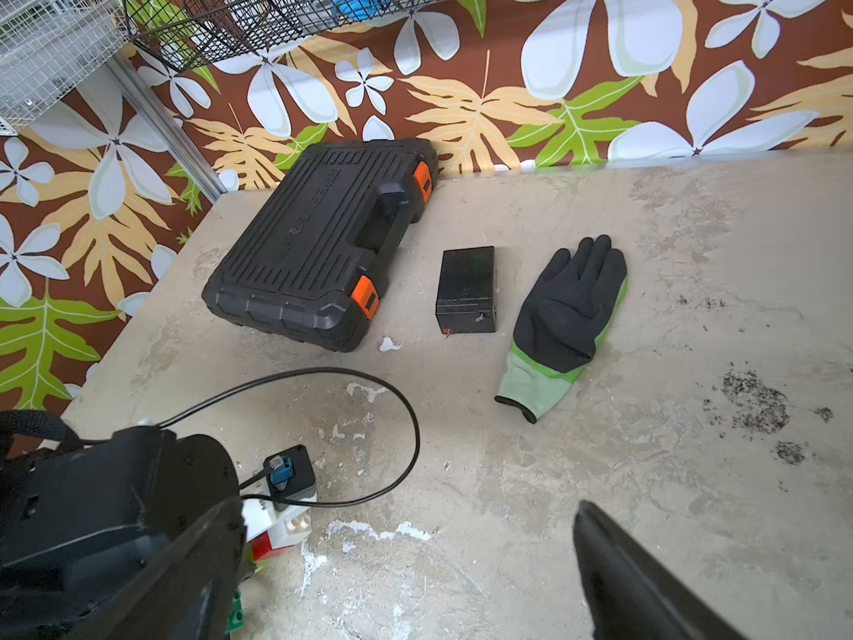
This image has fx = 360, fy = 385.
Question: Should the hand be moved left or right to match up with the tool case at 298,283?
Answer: It's left for the tool case at 298,283.

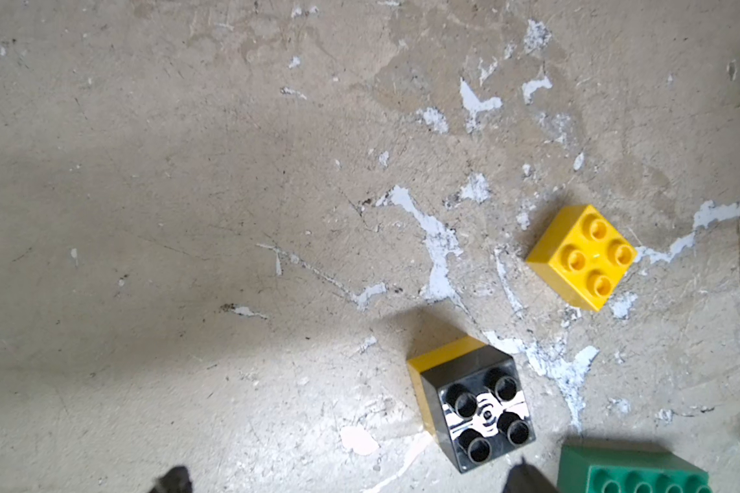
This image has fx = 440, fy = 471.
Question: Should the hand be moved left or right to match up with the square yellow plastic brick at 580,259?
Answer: It's right for the square yellow plastic brick at 580,259.

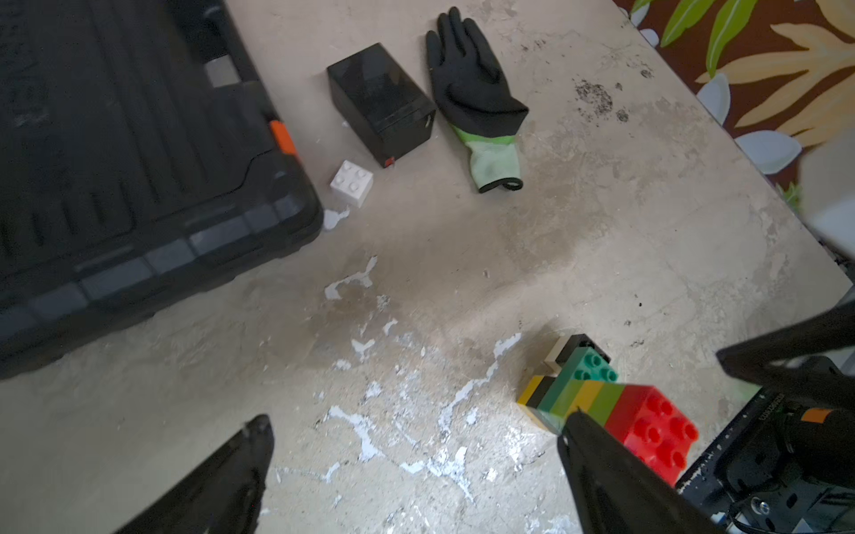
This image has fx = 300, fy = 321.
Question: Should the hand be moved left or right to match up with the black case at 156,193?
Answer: It's left for the black case at 156,193.

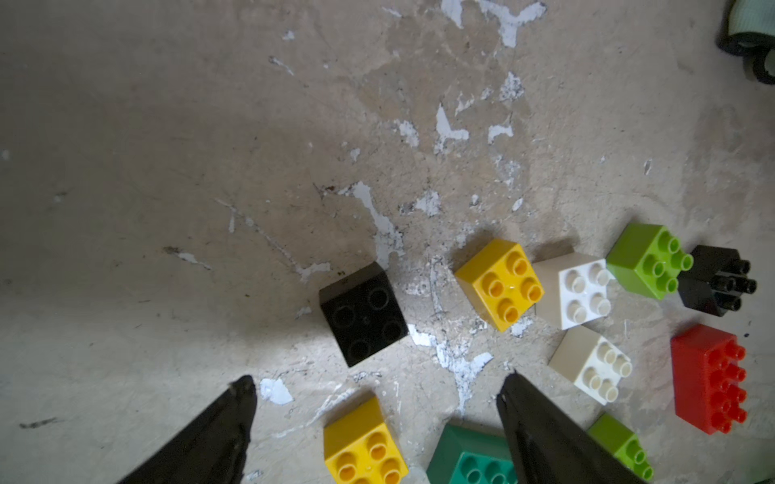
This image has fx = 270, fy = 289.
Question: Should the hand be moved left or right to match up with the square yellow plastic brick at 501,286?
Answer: It's right for the square yellow plastic brick at 501,286.

